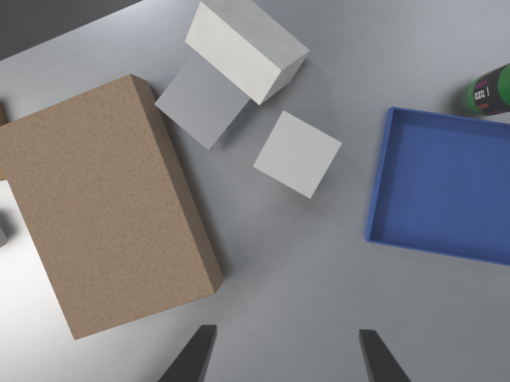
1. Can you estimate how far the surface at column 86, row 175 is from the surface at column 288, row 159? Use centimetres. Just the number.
23
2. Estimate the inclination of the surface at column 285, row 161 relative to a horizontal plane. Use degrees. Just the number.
0
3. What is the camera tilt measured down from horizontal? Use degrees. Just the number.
80
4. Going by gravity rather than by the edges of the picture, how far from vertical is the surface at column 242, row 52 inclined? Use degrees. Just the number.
54
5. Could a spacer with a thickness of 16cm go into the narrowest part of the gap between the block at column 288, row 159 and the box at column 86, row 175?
no
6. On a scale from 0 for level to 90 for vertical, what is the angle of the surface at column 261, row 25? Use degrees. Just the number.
54
